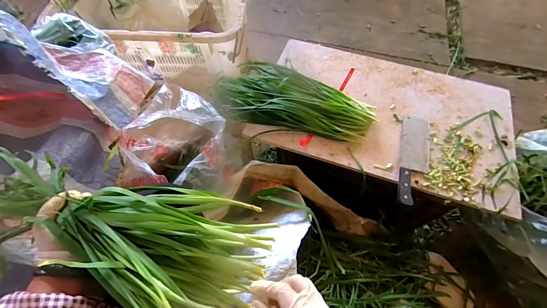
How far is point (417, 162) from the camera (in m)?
0.65
